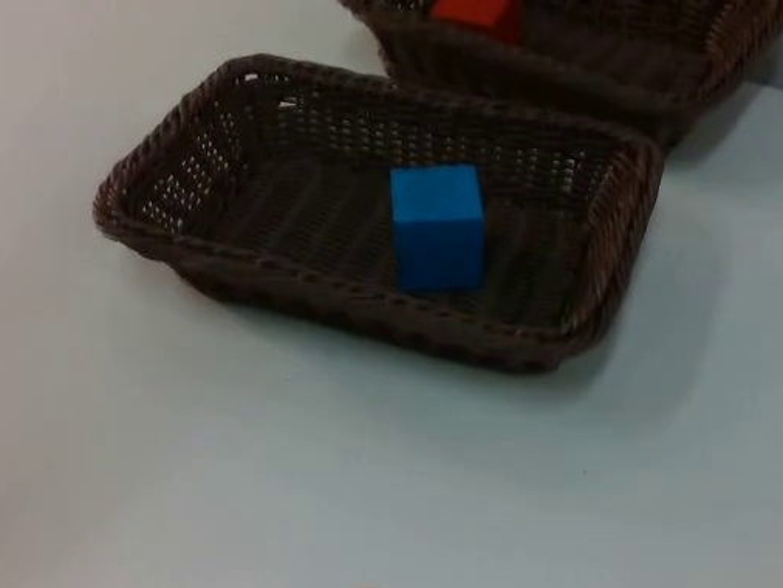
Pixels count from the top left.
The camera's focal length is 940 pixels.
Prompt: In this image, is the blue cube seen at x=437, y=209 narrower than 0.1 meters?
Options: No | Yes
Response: Yes

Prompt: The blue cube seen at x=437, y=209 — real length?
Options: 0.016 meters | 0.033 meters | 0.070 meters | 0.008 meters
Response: 0.070 meters

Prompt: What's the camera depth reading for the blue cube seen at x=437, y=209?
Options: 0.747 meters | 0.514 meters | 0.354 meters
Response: 0.514 meters

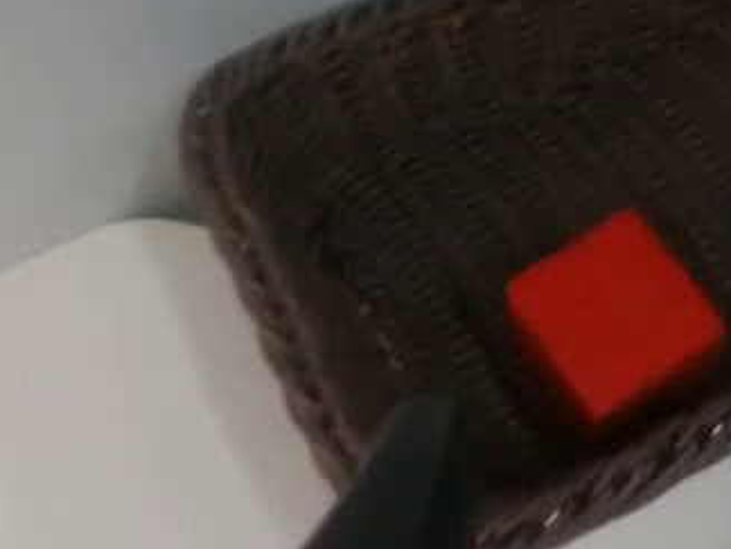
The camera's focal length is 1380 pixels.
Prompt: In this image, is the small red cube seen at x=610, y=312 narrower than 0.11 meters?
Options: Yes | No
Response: Yes

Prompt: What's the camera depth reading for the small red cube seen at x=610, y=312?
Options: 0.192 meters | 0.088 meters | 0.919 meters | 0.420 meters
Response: 0.420 meters

